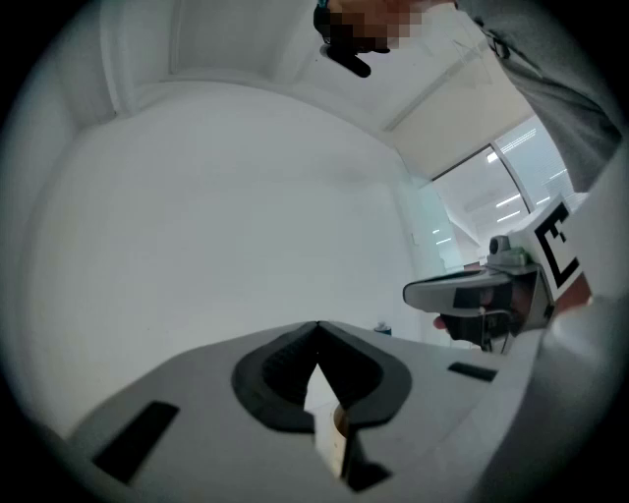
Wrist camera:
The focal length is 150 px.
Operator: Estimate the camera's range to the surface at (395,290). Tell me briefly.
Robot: The camera is 0.651 m from the surface at (395,290).
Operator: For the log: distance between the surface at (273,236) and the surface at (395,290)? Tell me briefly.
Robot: ~0.602 m
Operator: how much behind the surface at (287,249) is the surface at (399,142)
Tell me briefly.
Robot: by 1.085 m
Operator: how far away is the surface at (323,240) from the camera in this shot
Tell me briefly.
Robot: Estimated at 0.554 m.
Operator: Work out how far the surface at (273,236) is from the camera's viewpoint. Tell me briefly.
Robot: It's 0.474 m away.
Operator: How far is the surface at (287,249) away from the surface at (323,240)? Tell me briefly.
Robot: It comes to 0.147 m.
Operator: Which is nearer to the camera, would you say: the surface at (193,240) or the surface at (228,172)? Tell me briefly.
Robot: I'd say the surface at (193,240).
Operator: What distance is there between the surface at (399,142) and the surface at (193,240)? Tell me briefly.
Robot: I'd say 2.380 m.
